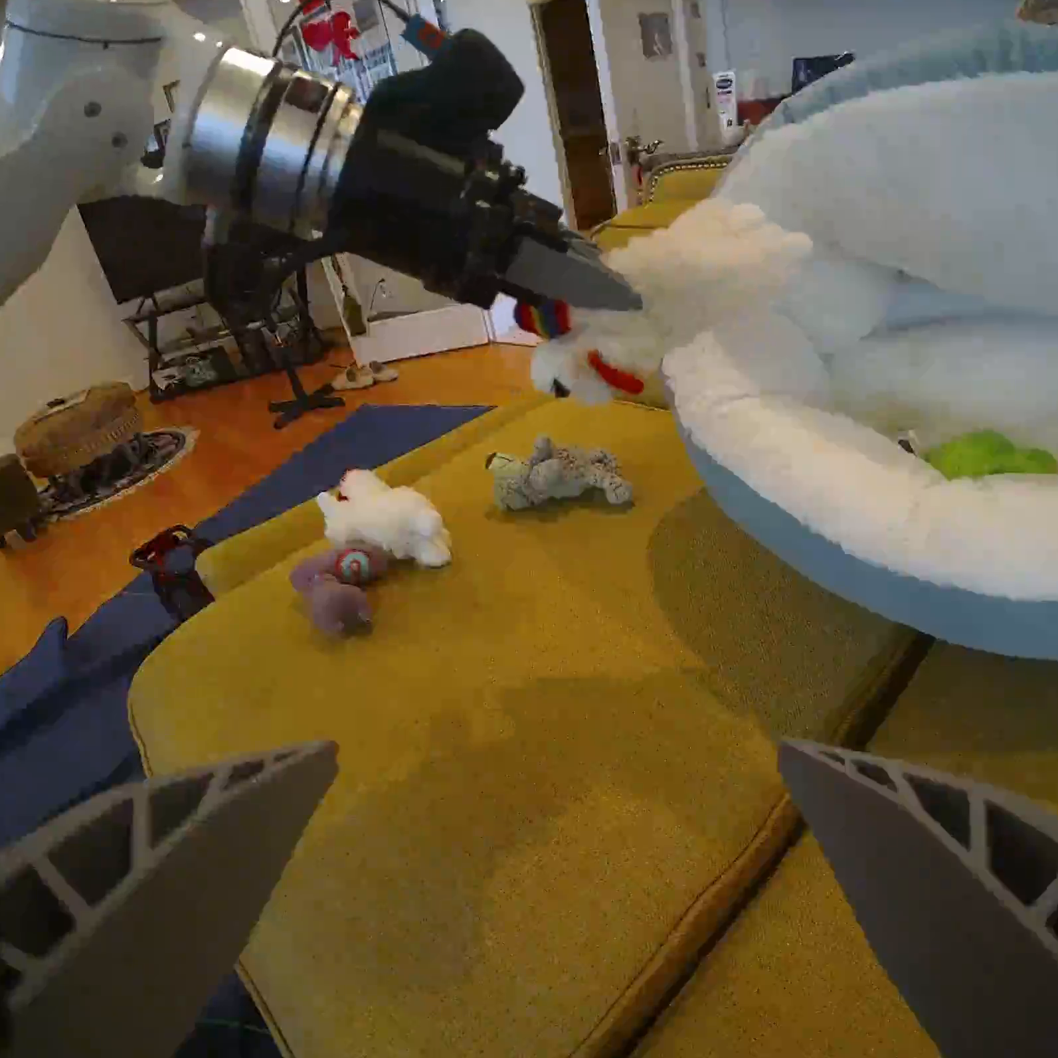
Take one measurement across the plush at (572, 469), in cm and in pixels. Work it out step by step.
Physical size ≈ 12.1 cm
Edge pixels: (493, 473), (619, 467)
Size in pixels = √((619 − 493)² + (473 − 467)²) = 126 px
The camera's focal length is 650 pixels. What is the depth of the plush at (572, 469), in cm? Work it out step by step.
Distance from the camera = focal length × physical size / size in pixels = 650 × 12.1 / 126 = 62.4 cm
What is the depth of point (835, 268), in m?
0.442
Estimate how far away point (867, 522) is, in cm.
34.9
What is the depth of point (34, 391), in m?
3.831
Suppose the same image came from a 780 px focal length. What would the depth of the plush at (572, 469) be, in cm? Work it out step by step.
Distance from the camera = focal length × physical size / size in pixels = 780 × 12.1 / 126 = 74.9 cm
